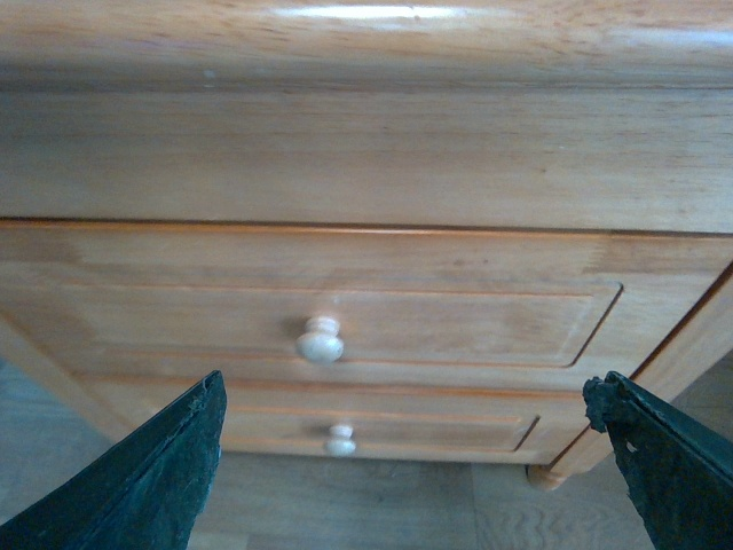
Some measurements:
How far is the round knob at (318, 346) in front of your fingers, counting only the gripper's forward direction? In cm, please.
10.8 cm

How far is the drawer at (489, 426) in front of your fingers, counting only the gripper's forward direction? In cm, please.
16.6 cm

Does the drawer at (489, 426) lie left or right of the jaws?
right

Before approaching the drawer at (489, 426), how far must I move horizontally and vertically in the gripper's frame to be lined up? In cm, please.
8.4 cm right, 19.8 cm down

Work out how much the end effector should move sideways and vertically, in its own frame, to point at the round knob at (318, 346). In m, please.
0.033 m left, 0.075 m down

